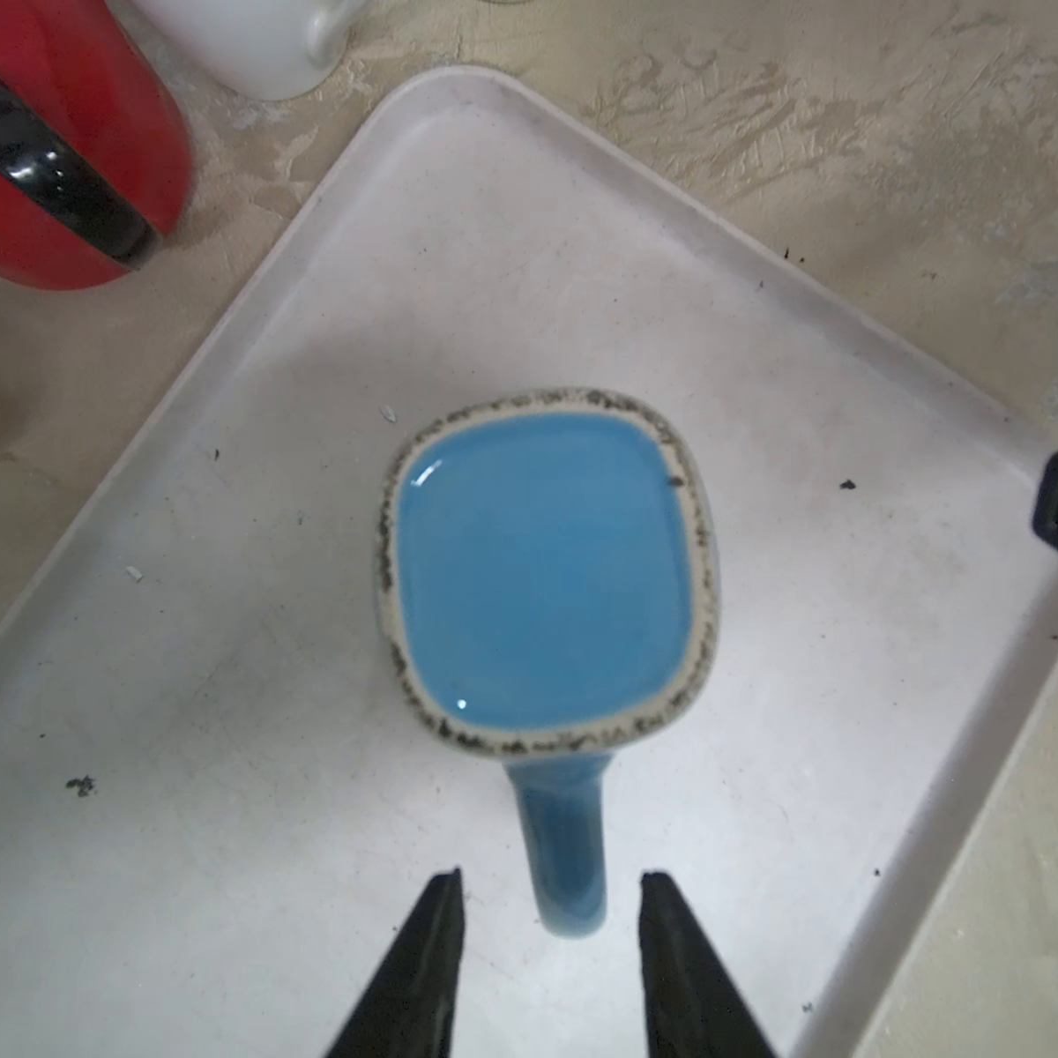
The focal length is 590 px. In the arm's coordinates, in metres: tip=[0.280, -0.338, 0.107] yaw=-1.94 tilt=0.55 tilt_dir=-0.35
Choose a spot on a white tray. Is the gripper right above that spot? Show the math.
White tray: at (562, 228)
Going straight down, the gripper lands at: (548, 824)
Gap right in the picture ≈ 0.005 m
Gap up in the picture ≈ 0.150 m
Picture right, in the arm's axes = (cos(yaw), sin(yaw)) = (cos(-1.94), sin(-1.94)) = (-0.361, -0.933)
Picture up, in the arm's axes = (-sin(yaw), cos(yaw)) = (0.933, -0.361)
Move = gap right × picture right + gap up × picture up = 0.005 × (-0.361, -0.933) + 0.150 × (0.933, -0.361) = (0.138, -0.059) m
New position = tip + move = (0.280, -0.338) + (0.138, -0.059) = (0.418, -0.397) m
Distance to move = √(0.138² + (-0.059)²) = 0.150 m
Lined up (within 0.02 m)? 0.150 ≥ 0.02, so no
